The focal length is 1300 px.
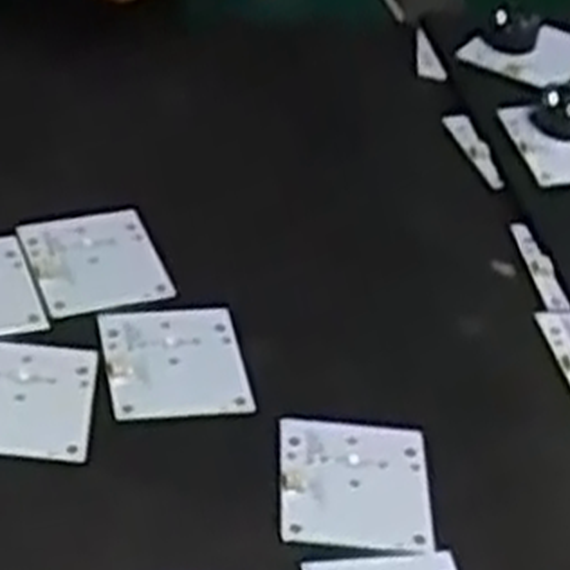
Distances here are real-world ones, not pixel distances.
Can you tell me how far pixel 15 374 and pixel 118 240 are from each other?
2.84 inches

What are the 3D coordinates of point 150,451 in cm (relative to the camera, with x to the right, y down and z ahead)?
(-4.0, 5.0, 38.6)

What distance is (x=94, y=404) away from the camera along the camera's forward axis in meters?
0.396

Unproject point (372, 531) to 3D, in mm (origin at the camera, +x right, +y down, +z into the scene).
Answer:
(25, 71, 372)

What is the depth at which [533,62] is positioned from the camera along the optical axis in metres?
0.562

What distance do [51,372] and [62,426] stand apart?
2.3cm

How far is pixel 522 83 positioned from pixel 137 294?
0.642ft

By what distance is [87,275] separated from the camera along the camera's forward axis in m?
0.437

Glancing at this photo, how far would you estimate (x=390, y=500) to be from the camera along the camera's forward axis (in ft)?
1.255

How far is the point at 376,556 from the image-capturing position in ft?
1.204

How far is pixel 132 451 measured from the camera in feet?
1.265

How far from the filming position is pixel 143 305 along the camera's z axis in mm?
432

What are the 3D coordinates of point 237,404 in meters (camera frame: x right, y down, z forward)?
(-0.015, 0.037, 0.403)

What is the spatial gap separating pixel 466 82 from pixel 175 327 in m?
0.191

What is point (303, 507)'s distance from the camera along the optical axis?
1.243 feet

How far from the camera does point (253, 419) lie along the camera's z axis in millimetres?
399

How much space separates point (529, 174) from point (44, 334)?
0.200 meters
